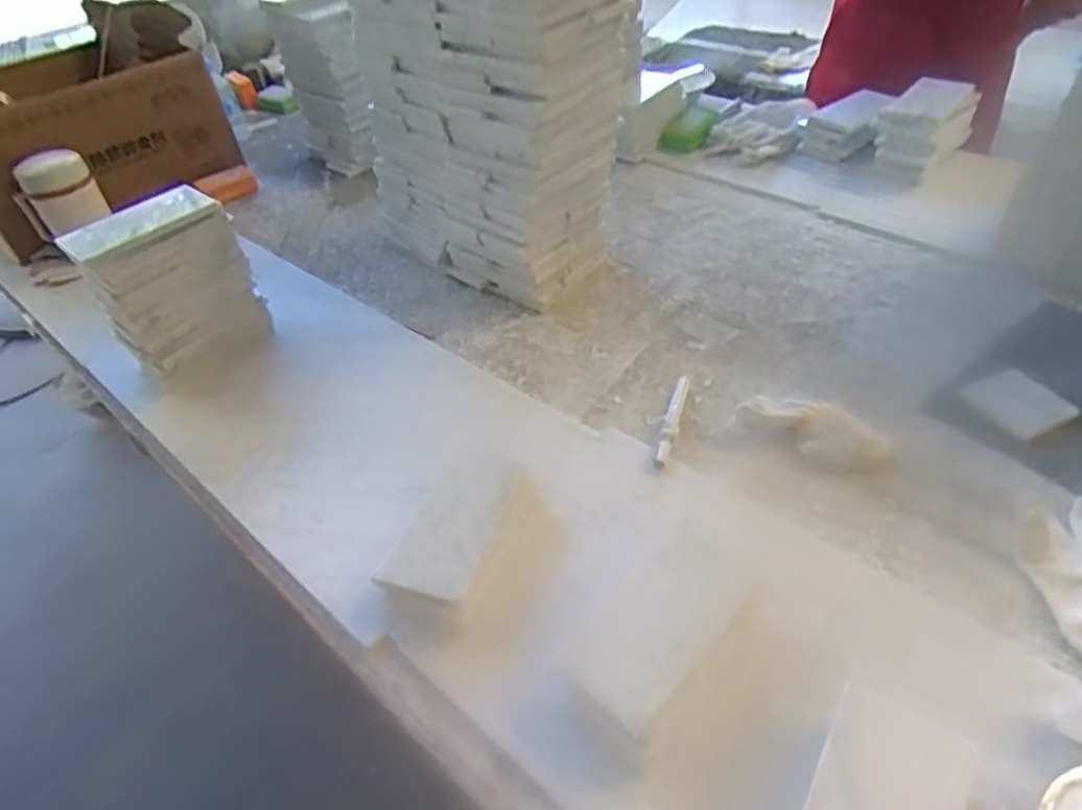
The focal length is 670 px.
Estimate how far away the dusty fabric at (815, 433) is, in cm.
66.4
